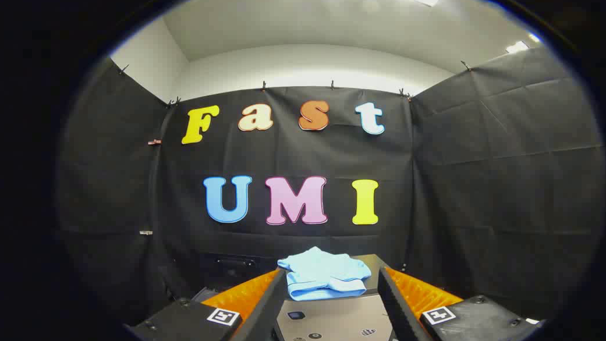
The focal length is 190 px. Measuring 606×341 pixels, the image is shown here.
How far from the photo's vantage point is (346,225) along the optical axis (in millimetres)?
1057

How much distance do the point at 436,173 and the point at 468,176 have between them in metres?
0.237

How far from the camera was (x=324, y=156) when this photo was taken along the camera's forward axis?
1.151m

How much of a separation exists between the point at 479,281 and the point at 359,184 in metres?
0.954

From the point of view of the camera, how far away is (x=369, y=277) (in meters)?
0.421

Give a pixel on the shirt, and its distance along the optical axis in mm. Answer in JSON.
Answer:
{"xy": [324, 274], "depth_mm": 428}

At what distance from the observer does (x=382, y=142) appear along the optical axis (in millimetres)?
1161

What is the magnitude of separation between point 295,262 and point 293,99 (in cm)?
112.8

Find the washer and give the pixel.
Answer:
(336, 335)

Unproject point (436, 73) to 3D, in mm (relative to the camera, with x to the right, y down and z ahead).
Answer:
(1494, -1443, 1593)

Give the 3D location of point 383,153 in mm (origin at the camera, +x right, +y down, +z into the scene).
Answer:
(509, -137, 1147)

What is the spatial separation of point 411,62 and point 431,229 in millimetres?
2081

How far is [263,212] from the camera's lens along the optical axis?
3.560 ft

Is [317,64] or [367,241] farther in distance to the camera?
[317,64]

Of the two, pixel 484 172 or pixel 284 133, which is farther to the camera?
pixel 284 133

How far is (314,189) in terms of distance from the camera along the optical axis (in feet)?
3.653

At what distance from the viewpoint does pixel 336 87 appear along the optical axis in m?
1.267

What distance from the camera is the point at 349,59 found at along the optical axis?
5.279ft

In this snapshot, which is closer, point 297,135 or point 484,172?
point 484,172

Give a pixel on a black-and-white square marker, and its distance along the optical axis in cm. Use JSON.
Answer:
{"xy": [223, 316], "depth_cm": 5.6}
